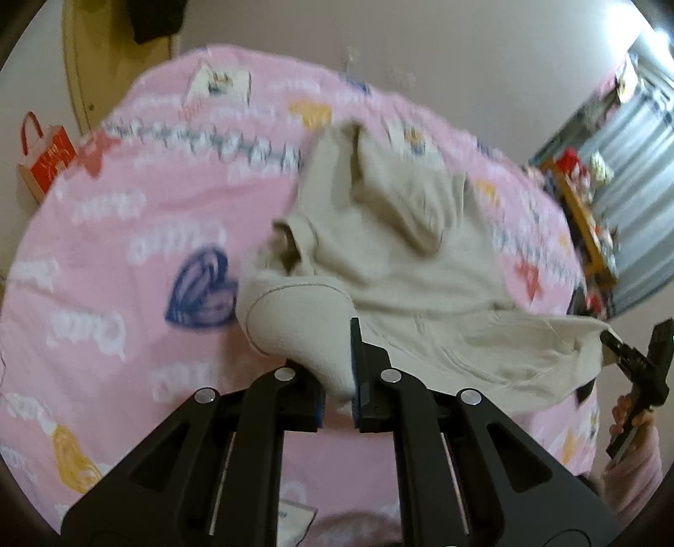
Input: Say the depth of the spot at pixel column 487, row 217. Answer in a sentence.
Output: The depth at the spot at pixel column 487, row 217 is 66.4 centimetres.
Input: The spot at pixel column 397, row 198 nearer to the lens than the spot at pixel column 485, row 213?
Output: yes
Input: How far back from the lens is the spot at pixel column 453, row 272? Answer in a sentence.
Output: Looking through the camera, the spot at pixel column 453, row 272 is about 49.1 centimetres away.
Input: Checking: how far is the spot at pixel column 246, row 221 from my camera right now? Answer in a sentence.
Output: Along the camera's viewing axis, the spot at pixel column 246, row 221 is 37.9 centimetres out.
Input: how far the spot at pixel column 397, row 198 from the spot at pixel column 485, row 213
Answer in a sentence.
Output: The estimated distance from the spot at pixel column 485, row 213 to the spot at pixel column 397, row 198 is 36.9 centimetres.
Input: Please tell me the depth of the spot at pixel column 200, row 102 as seen from the camera. Answer in a sentence.
Output: The distance from the camera to the spot at pixel column 200, row 102 is 46.4 centimetres.
Input: Measure how far the spot at pixel column 277, row 133 and the spot at pixel column 487, row 217 are from each other. Answer in a sentence.
Output: The segment joining the spot at pixel column 277, row 133 and the spot at pixel column 487, row 217 has a length of 61.3 centimetres.
Input: Does the gap between the lens and the spot at pixel column 277, row 133 exceed 83 centimetres?
Output: no
